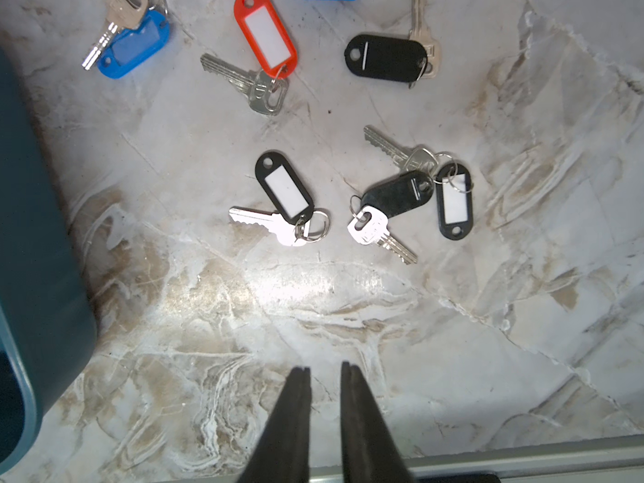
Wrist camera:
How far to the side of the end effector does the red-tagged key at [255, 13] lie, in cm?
left by 4.2 cm

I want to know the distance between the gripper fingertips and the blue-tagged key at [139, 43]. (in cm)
around 19.2 cm

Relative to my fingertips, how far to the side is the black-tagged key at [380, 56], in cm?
right by 2.9 cm

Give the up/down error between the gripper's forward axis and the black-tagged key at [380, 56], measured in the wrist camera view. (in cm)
up by 8.1 cm

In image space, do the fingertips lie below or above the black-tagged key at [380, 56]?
below

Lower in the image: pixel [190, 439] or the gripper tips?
pixel [190, 439]

